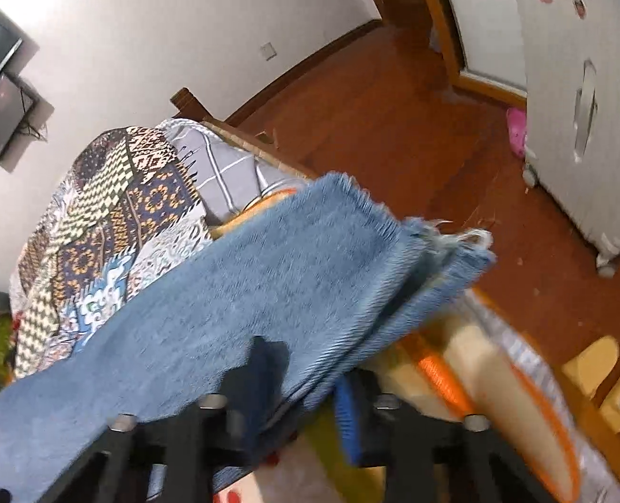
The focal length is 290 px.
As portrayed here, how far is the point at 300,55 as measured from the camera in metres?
1.512

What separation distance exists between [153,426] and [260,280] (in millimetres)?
89

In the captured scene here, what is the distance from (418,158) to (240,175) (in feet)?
2.345

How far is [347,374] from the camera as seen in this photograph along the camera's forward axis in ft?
0.304

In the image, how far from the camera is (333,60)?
151.4 cm

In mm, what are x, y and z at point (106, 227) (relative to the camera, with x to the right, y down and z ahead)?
(-344, -49, 410)

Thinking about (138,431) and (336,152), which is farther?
(336,152)

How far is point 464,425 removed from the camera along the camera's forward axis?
6.1cm

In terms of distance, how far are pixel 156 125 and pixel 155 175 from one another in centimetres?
118.5

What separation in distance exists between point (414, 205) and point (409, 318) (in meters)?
0.756

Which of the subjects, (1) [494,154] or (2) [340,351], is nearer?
(2) [340,351]

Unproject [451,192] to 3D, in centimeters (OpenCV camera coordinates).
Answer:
(40.3, -17.3, 75.6)

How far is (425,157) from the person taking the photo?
2.828 ft

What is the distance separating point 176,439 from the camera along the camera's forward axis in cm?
5.6

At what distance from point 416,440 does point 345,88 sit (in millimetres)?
1493

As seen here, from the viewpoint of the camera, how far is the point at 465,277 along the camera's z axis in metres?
0.101

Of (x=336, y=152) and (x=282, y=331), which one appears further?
(x=336, y=152)

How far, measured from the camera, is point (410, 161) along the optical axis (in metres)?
0.880

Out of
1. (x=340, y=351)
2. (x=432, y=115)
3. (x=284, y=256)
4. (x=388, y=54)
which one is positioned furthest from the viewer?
(x=388, y=54)

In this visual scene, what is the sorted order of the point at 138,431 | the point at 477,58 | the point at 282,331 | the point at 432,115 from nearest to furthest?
the point at 138,431 < the point at 282,331 < the point at 477,58 < the point at 432,115

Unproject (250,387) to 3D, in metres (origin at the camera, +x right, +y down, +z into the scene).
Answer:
(-0.018, 0.042, 0.082)

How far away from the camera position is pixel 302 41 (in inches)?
57.48

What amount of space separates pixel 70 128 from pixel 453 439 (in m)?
1.698
